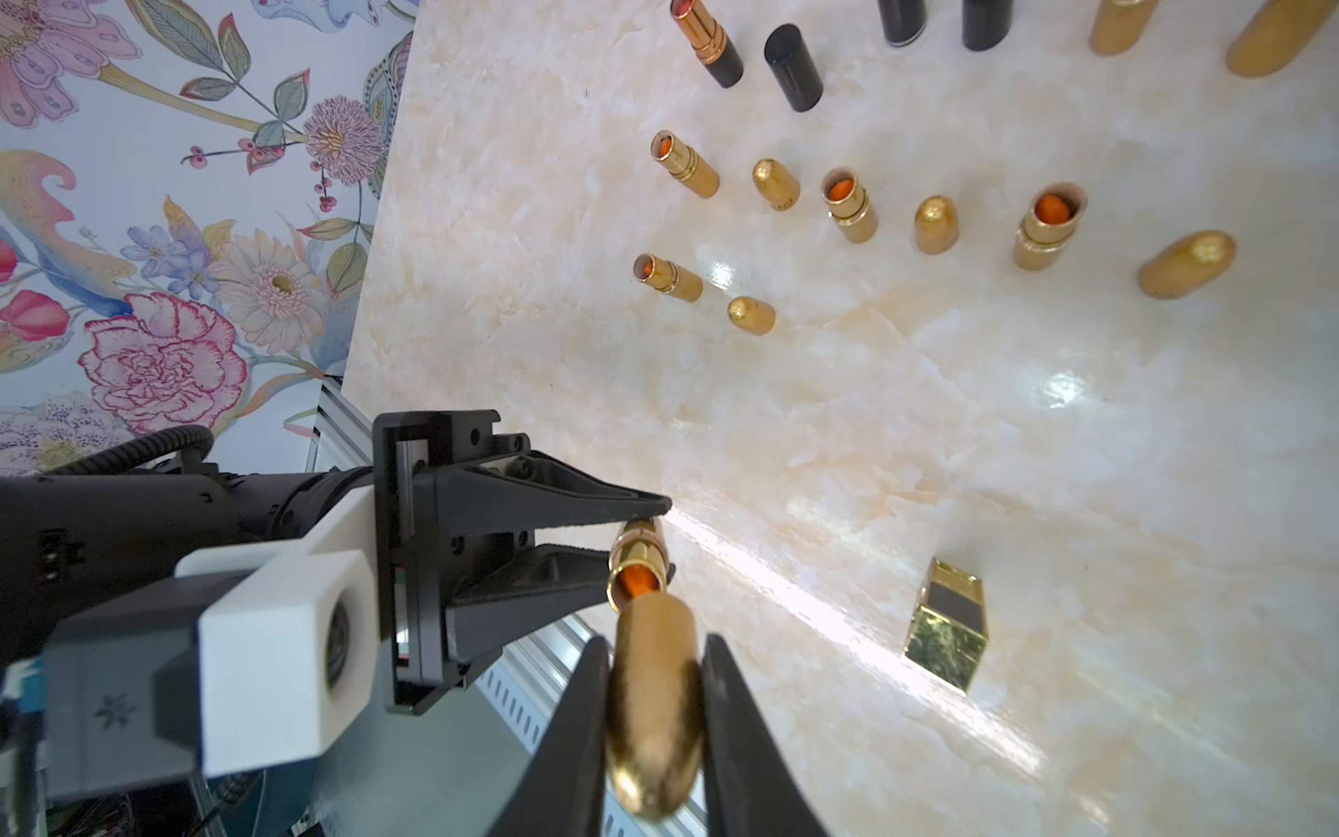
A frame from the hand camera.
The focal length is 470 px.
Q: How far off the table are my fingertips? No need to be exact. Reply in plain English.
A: The drop is 20 cm.
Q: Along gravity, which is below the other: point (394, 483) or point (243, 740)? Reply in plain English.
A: It's point (394, 483).
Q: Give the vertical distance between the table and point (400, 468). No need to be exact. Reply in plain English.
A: Its height is 20 cm.
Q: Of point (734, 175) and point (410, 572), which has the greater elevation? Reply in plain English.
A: It's point (410, 572).
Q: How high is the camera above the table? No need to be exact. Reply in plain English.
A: The camera is at 28 cm.
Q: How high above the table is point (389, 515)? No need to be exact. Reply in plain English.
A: It's 20 cm up.
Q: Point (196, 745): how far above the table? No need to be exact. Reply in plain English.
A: It's 26 cm up.
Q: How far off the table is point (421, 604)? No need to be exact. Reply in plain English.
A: Its height is 20 cm.
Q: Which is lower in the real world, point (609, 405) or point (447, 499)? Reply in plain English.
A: It's point (609, 405).
